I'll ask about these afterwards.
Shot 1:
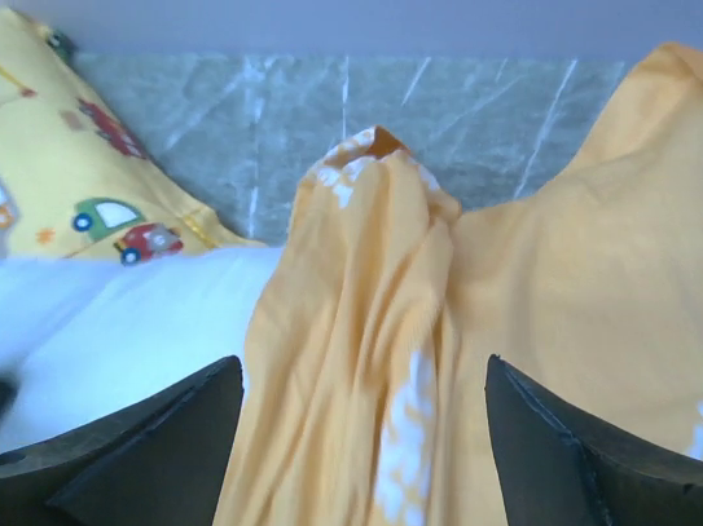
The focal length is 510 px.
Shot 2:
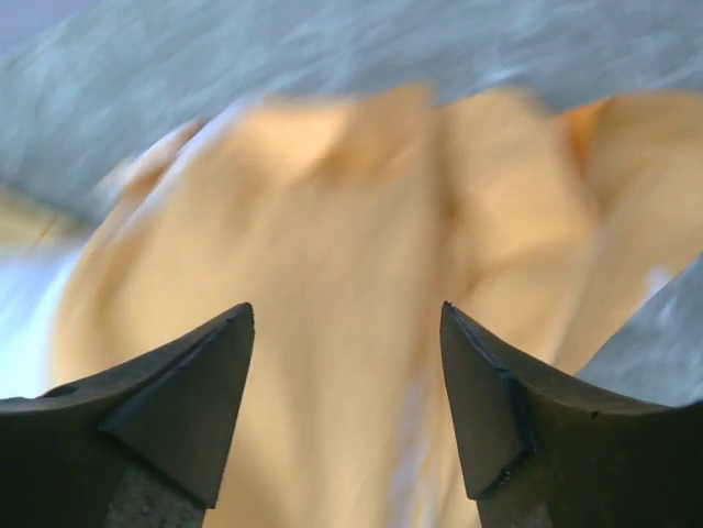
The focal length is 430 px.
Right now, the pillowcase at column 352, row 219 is one hundred eleven millimetres from the gripper tips.
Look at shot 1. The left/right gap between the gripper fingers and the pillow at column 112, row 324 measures one hundred fifty-one millimetres to the left.
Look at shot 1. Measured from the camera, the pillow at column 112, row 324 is two hundred ninety-four millimetres away.
